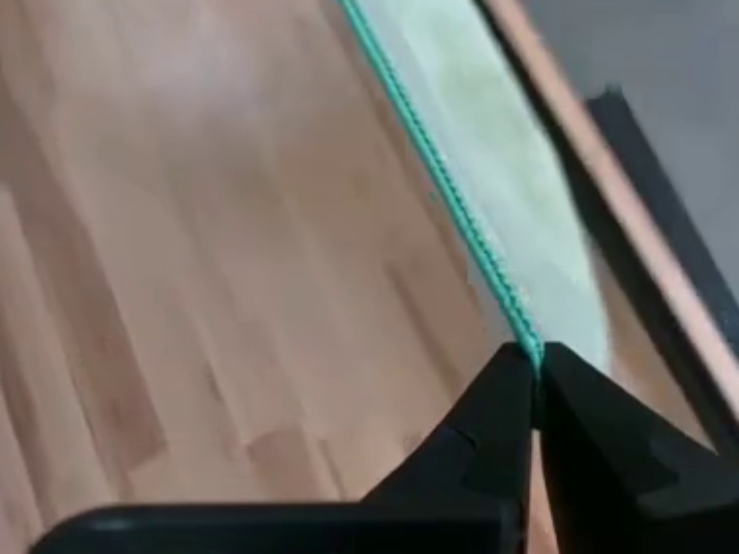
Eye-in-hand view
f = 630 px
Q: Distance from the surface at (96,202) to the surface at (220,522)? (in meters) Digits only.
A: 0.507
Q: What's the distance from my viewpoint to the surface at (173,14)? (in meters) Digits only.
A: 0.536
Q: What's the length of the vector from the surface at (173,14) to the surface at (289,448)? (in meters) Digits only.
A: 0.357
Q: The surface at (600,159) from the surface at (367,324), distance? (in meters) Digits only.
A: 0.212
Q: Range to the surface at (220,522)? (in meters) Digits only.
A: 0.037
Q: I want to know how far the surface at (367,324) is from the camera. (in meters) Digits only.
A: 0.448
Q: Report the depth value at the surface at (289,448). (in meters) Digits only.
A: 0.434
Q: what depth is the surface at (359,115) at
(in meters) Digits only.
A: 0.490
